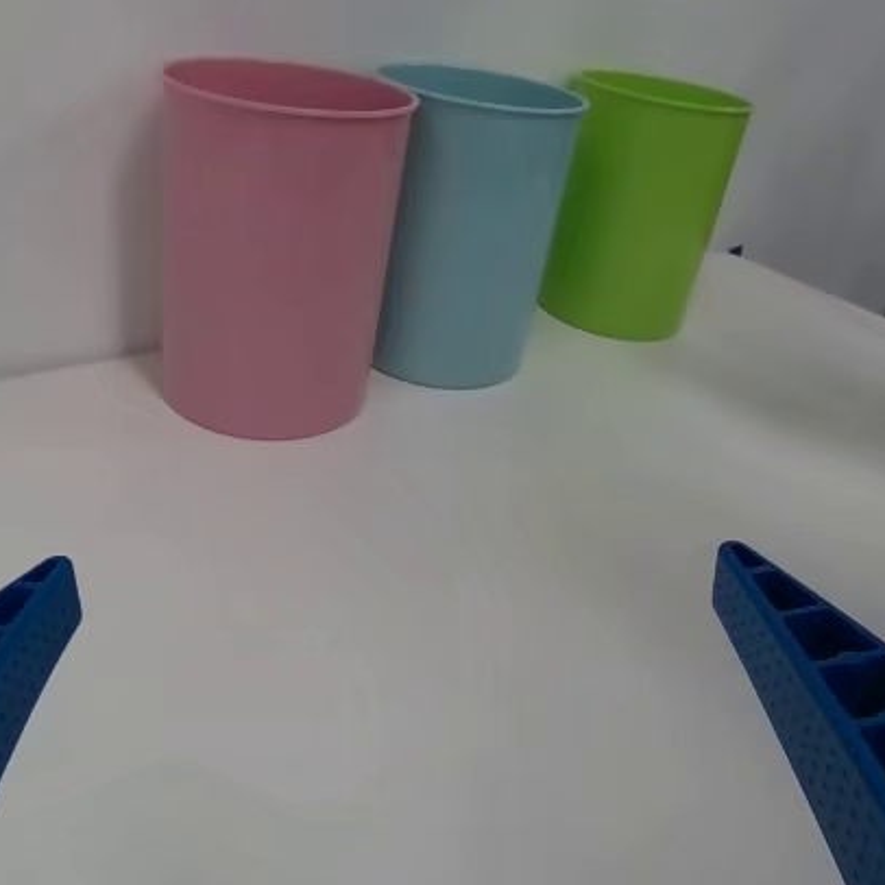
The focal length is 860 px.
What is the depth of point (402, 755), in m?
0.36
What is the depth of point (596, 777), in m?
0.36
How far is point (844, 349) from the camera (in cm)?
80.8
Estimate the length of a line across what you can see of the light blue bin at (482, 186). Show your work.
Physical size: about 24.8 cm
Edge pixels: (476, 387), (484, 74)
Size in pixels = sqrt((484 - 476)^2 + (387 - 74)^2) = 313 px
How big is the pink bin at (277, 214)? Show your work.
Physical size: about 25.3 cm
Edge pixels: (233, 435), (294, 65)
Size in pixels = sqrt((294 - 233)^2 + (435 - 65)^2) = 375 px
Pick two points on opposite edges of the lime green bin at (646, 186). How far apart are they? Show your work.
Physical size: about 23.3 cm
Edge pixels: (622, 336), (661, 79)
Size in pixels = sqrt((661 - 622)^2 + (336 - 79)^2) = 260 px
